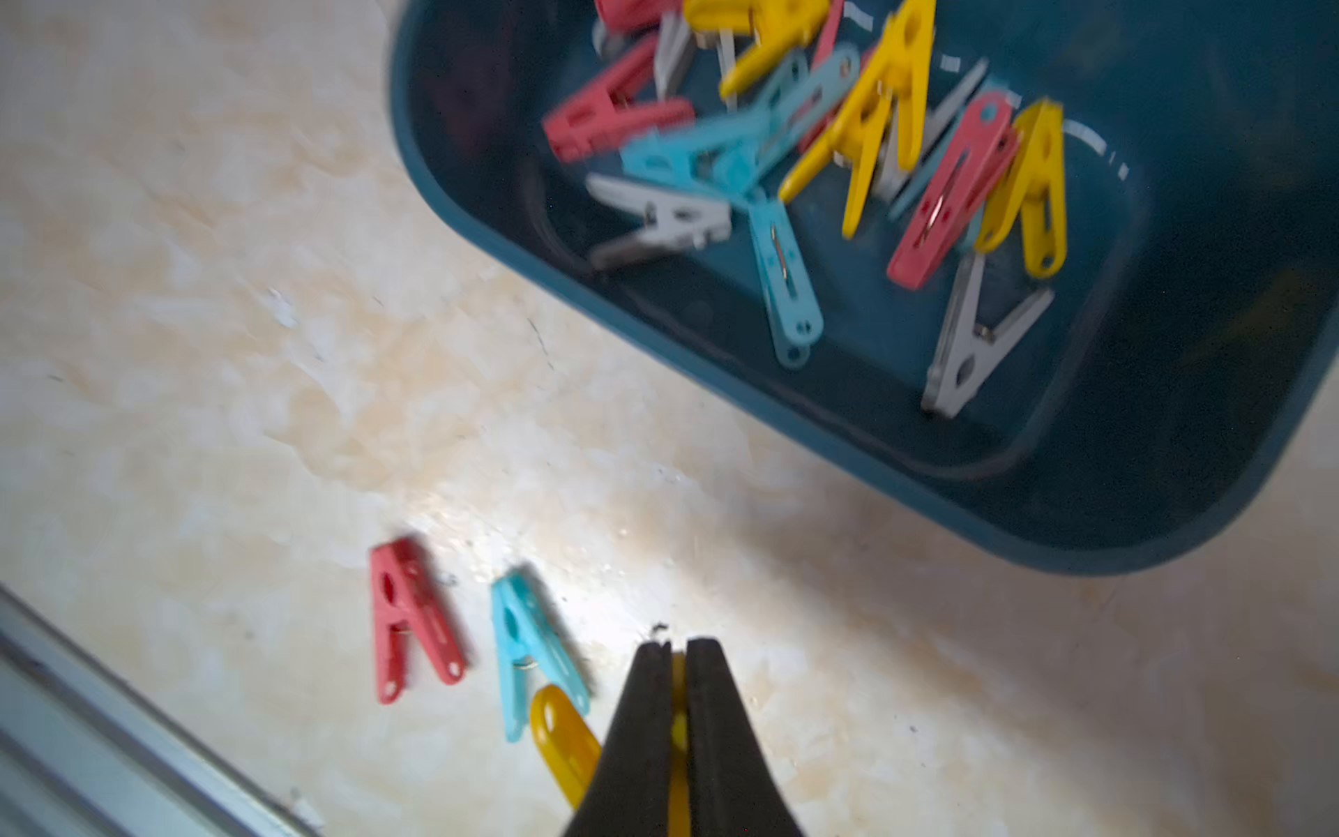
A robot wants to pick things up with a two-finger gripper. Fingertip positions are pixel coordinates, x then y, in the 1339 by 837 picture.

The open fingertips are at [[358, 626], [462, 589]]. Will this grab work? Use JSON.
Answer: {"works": true}

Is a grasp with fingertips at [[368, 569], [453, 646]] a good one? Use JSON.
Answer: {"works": false, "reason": "finger_hits_object"}

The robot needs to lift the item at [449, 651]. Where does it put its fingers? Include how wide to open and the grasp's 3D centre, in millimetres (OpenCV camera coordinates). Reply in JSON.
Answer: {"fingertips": [[358, 630], [467, 597]], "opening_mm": 45, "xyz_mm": [-101, 73, 183]}

